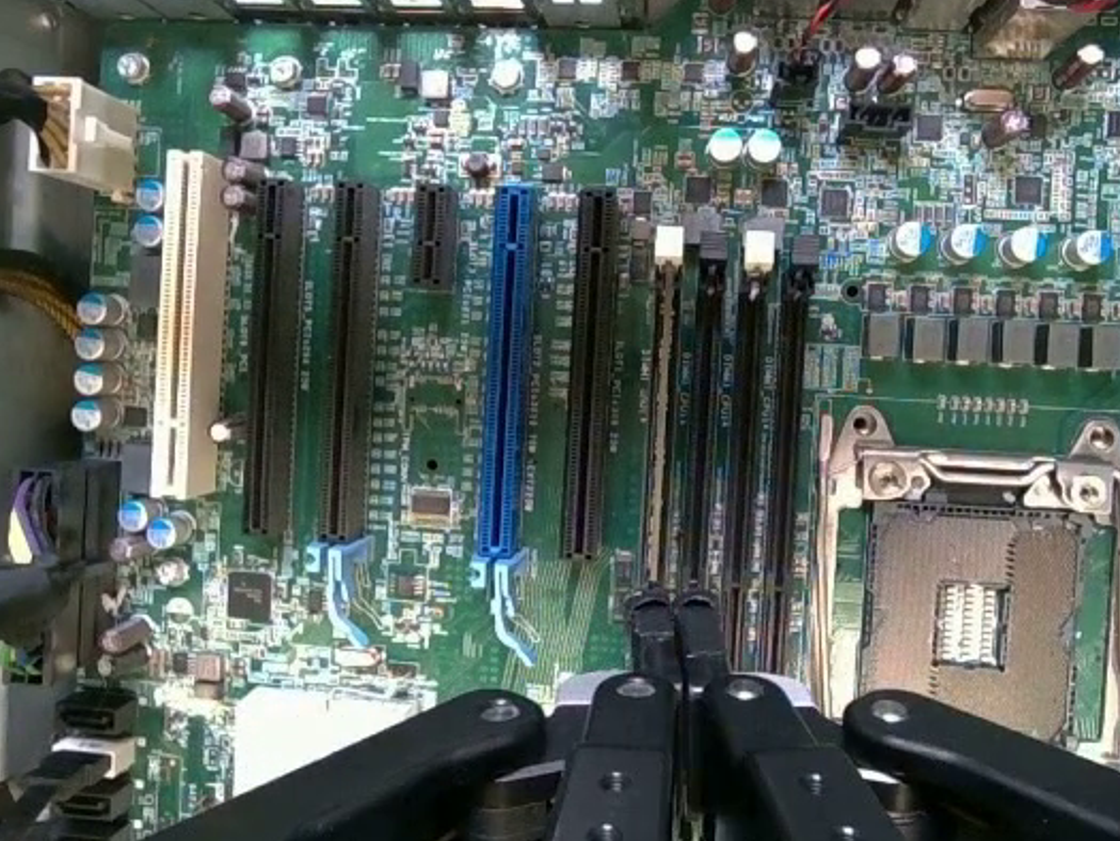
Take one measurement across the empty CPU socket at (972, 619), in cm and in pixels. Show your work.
Actual size ~ 4.7 cm
Edge pixels: (870, 611), (1067, 628)
Size in the image = sqrt((1067 - 870)**2 + (628 - 611)**2) = 198 px
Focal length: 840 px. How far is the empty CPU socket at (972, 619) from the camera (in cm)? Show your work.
Distance from the camera = focal length * actual size / size in the image = 840 * 4.7 / 198 = 19.9 cm
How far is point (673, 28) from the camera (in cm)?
20.9
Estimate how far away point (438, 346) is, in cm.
21.5
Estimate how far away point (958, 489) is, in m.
0.202
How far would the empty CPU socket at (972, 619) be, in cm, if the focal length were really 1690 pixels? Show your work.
Distance from the camera = focal length * actual size / size in the image = 1690 * 4.7 / 198 = 40.1 cm
